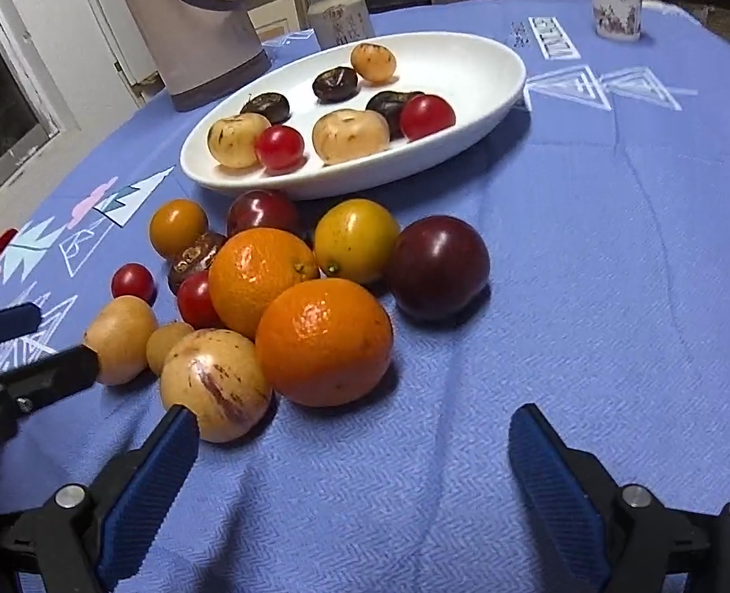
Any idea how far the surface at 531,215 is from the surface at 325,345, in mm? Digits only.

125

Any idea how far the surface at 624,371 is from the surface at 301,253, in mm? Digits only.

130

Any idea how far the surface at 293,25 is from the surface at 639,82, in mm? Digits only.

1312

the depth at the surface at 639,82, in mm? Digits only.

257

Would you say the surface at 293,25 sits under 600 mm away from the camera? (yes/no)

no

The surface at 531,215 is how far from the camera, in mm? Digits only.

190

